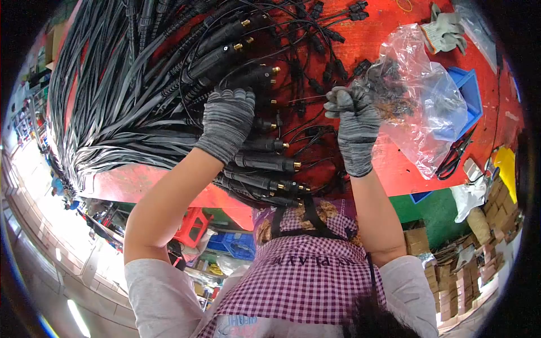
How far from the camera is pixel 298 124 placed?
345mm

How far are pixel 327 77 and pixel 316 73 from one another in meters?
0.022

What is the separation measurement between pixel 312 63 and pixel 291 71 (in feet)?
0.139

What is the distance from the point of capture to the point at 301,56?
0.259 meters

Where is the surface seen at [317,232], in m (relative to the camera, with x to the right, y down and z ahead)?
(0.112, 0.132, 0.350)

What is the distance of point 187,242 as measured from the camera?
68.77 inches

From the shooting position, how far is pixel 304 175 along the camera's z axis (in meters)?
0.458

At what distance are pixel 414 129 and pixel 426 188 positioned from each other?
1.165 feet

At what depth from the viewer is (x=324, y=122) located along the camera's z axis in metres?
0.343

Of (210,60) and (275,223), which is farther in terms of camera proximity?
(275,223)

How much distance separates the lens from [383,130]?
0.322 meters

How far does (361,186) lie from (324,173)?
0.192m

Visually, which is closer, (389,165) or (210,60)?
(210,60)

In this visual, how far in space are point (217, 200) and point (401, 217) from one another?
1.839 metres

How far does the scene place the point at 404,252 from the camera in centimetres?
22.5

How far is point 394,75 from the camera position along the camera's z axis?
227 mm

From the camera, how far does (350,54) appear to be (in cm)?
24.3

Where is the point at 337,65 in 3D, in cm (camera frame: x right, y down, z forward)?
(13.3, -19.7, 25.5)

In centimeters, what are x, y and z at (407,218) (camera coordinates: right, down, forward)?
(147.5, 48.4, 130.1)

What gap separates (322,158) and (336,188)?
0.300 ft
